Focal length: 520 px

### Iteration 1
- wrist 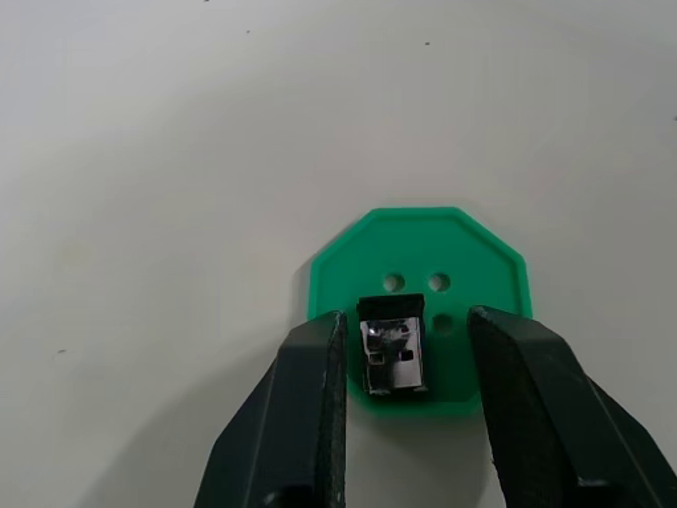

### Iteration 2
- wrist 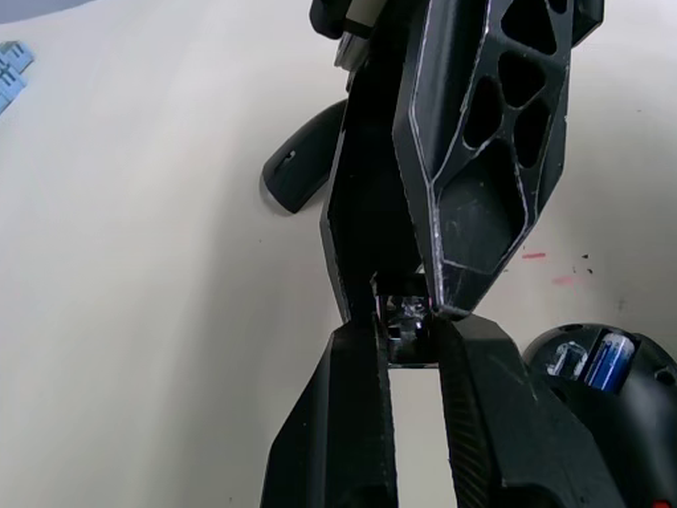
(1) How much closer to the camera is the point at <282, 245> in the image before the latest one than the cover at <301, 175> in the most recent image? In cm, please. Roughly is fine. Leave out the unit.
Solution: 20
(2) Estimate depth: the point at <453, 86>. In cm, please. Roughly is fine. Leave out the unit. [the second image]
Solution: 9
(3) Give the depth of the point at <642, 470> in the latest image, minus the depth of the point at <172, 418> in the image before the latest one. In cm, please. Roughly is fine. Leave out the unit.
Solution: 7
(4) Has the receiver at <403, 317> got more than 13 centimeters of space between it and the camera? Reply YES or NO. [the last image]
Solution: NO
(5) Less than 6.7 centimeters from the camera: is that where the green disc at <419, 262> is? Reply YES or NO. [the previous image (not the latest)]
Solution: NO
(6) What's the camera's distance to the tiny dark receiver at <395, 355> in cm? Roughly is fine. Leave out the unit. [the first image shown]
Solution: 10
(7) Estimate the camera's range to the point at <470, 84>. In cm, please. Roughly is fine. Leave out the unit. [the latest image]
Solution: 8
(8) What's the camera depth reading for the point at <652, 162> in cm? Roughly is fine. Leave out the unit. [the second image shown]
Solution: 27
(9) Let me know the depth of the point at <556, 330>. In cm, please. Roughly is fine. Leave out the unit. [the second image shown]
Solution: 22
